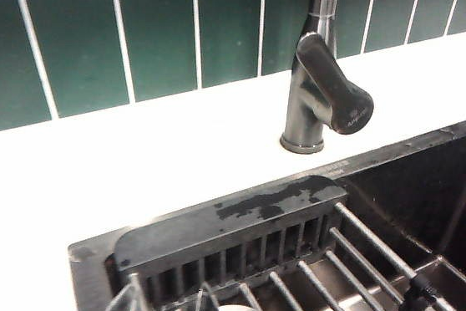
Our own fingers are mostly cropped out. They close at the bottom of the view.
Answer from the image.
Question: What is the fingertip distance to the rack at (342, 268) (inches)? Just the number.
Answer: 12.1

Question: To center the gripper on the white ledge at (99, 163), go left or right?
Answer: left

